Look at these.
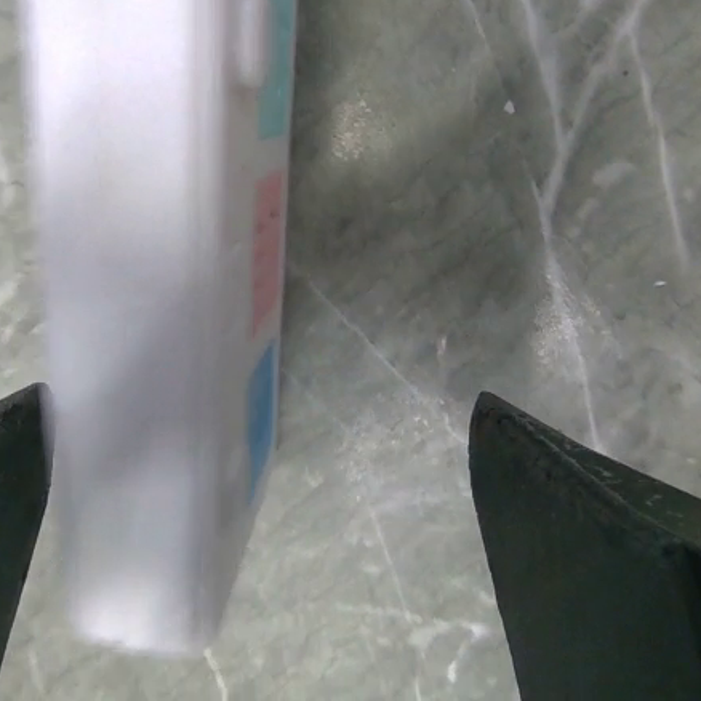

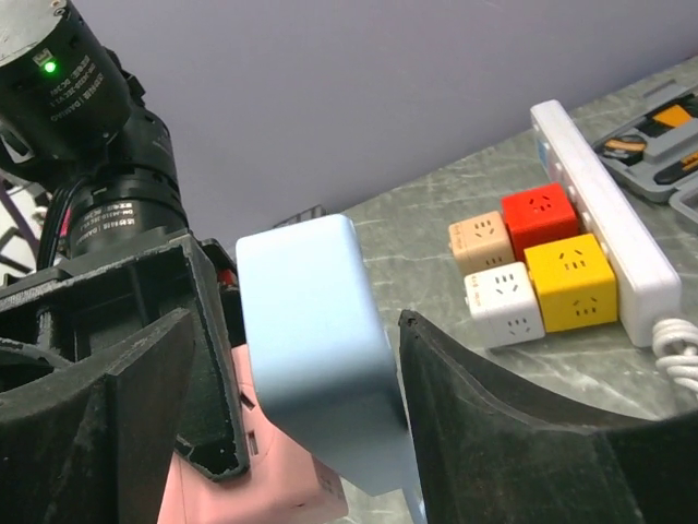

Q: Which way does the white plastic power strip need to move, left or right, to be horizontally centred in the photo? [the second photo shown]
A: Left.
